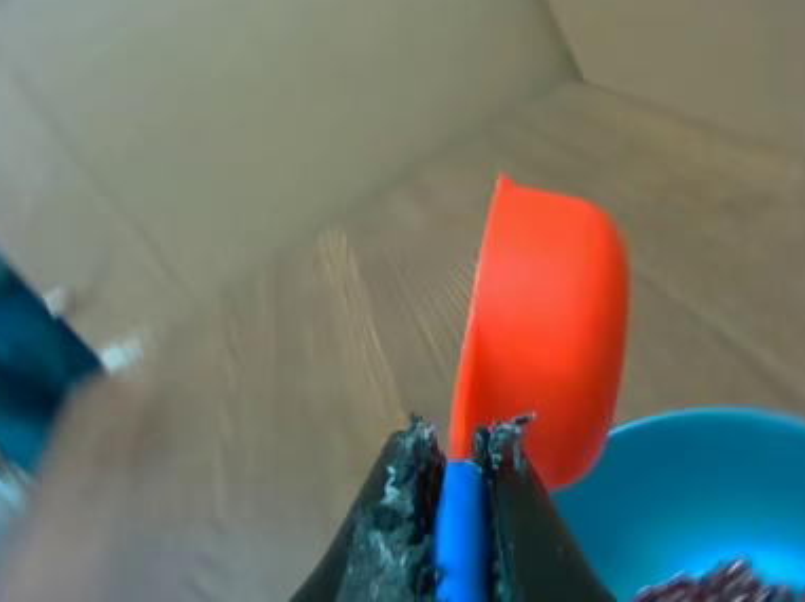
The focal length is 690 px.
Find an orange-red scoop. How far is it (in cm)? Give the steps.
Position in the image: (546, 341)
Edge pixels: (469, 321), (623, 349)
Apparent size = sqrt((623 - 469)^2 + (349 - 321)^2) = 157 px
Actual size: about 2.9 cm
Distance = focal length * actual size / apparent size = 690 * 2.9 / 157 = 12.7 cm
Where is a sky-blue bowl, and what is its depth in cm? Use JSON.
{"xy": [719, 484], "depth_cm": 25.8}
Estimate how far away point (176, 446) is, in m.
0.63
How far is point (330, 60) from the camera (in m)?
0.87
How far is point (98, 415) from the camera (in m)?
0.77
